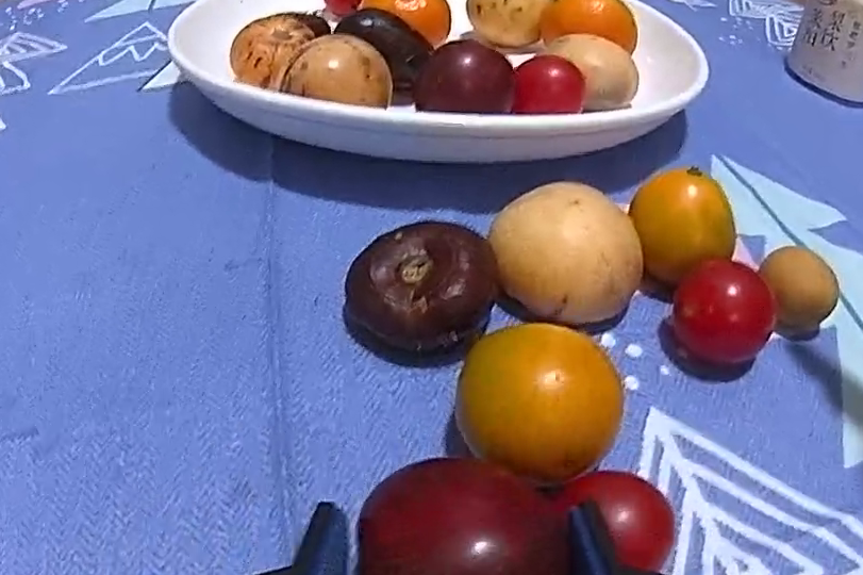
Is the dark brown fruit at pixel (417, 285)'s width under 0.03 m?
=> no
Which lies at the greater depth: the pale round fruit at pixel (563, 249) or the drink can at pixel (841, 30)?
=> The drink can is further away.
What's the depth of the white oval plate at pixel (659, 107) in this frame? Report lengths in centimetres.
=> 22.1 cm.
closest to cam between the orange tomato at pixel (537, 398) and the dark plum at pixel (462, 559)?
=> The dark plum is nearer the lens.
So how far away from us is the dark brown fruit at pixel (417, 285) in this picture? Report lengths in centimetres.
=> The dark brown fruit at pixel (417, 285) sits about 17.2 cm away.
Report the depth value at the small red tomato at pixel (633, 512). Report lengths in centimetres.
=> 12.4 cm, roughly.
